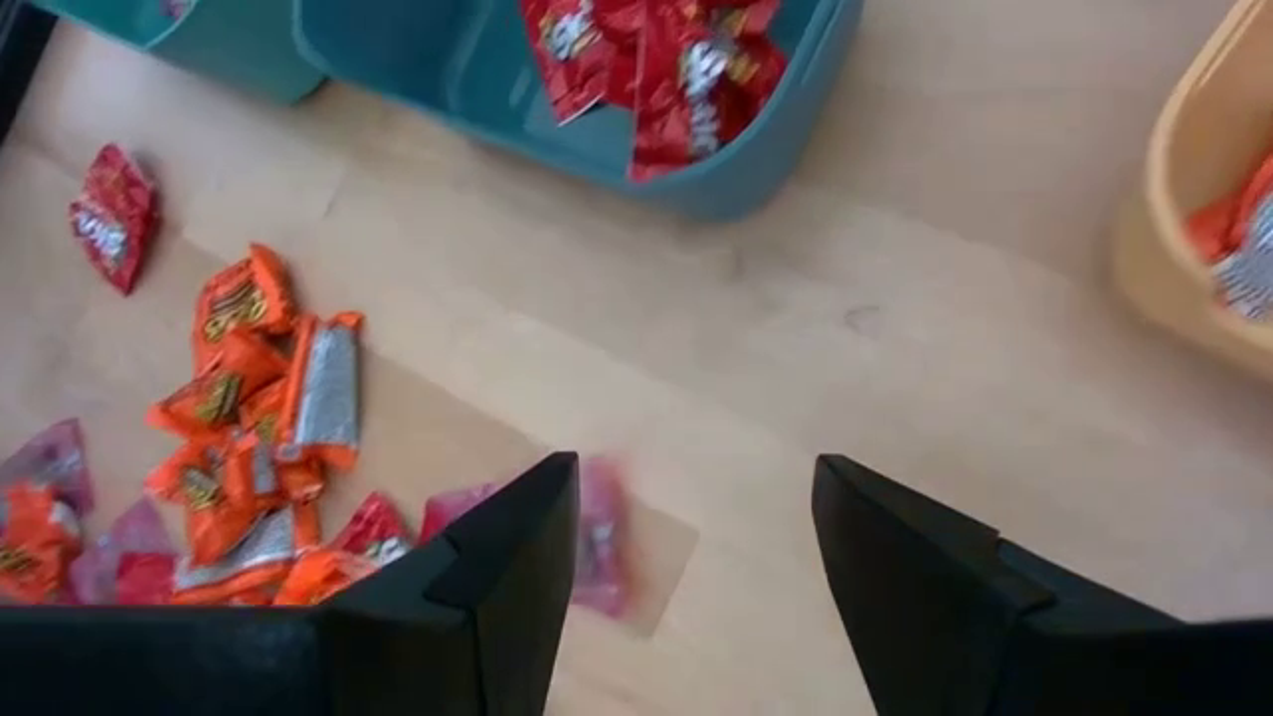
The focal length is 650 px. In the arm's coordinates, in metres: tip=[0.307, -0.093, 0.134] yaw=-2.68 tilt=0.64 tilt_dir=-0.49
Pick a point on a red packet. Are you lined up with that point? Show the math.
Red packet: pixel (116, 205)
Where the gripper would land, going straight down: (819, 465)
Gap right in the image: about -0.391 m
Gap up in the image: about 0.146 m
Image right, in the arm's axes = (cos(yaw), sin(yaw)) = (cos(-2.68), sin(-2.68)) = (-0.895, -0.445)
Image up, in the arm's axes = (-sin(yaw), cos(yaw)) = (0.445, -0.895)
Move = gap right * image right + gap up * image up = -0.391 * (-0.895, -0.445) + 0.146 * (0.445, -0.895) = (0.415, 0.043) m
New position = tip + move = (0.307, -0.093) + (0.415, 0.043) = (0.722, -0.050) m
Length of the move = sqrt(0.415^2 + 0.043^2) = 0.417 m
Lined up (within 0.02 m)? 0.417 >= 0.02, so no
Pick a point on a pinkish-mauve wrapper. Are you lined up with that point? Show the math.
Pinkish-mauve wrapper: pixel (134, 536)
Where the gripper would land, going straight down: (819, 465)
Gap right in the image: about -0.364 m
Gap up in the image: about -0.042 m
Image right, in the arm's axes = (cos(yaw), sin(yaw)) = (cos(-2.68), sin(-2.68)) = (-0.895, -0.445)
Image up, in the arm's axes = (-sin(yaw), cos(yaw)) = (0.445, -0.895)
Move = gap right * image right + gap up * image up = -0.364 * (-0.895, -0.445) + (-0.042) * (0.445, -0.895) = (0.307, 0.200) m
New position = tip + move = (0.307, -0.093) + (0.307, 0.200) = (0.614, 0.107) m
Length of the move = sqrt(0.307^2 + 0.200^2) = 0.366 m
Lined up (within 0.02 m)? 0.366 >= 0.02, so no
